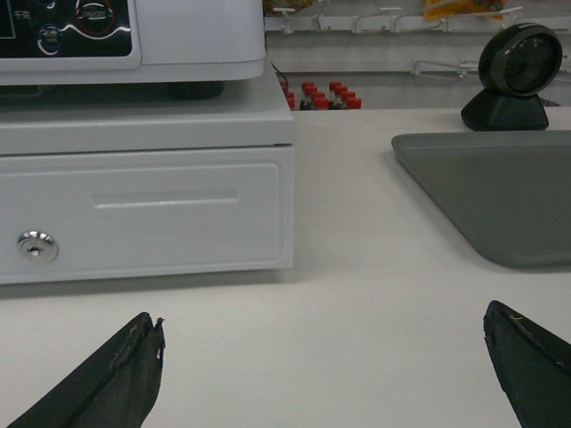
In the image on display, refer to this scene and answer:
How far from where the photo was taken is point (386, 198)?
0.39 meters

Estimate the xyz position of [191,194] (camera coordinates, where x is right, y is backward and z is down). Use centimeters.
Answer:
(-5.3, -22.3, -1.1)

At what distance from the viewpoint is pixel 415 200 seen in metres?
0.38

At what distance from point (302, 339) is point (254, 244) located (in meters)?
0.06

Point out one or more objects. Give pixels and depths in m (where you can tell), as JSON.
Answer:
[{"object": "drawer", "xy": [127, 183], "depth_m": 0.215}, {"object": "silver tray", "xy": [513, 194]}]

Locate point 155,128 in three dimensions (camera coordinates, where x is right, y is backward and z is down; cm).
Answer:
(-6.6, -20.3, -4.3)

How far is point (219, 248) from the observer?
0.24 meters

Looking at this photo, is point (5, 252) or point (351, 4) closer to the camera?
point (5, 252)

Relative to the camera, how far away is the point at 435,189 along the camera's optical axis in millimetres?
373

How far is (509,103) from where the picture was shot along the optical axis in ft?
1.80

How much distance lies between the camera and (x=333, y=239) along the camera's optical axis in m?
0.32

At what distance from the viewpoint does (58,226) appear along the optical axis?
0.22 m

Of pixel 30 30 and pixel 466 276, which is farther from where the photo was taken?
pixel 466 276

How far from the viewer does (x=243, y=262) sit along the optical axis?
0.25 m

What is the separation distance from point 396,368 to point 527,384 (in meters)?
0.13

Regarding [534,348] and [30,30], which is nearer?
[534,348]

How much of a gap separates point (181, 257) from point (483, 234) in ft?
0.79

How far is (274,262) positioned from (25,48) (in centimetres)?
17.0
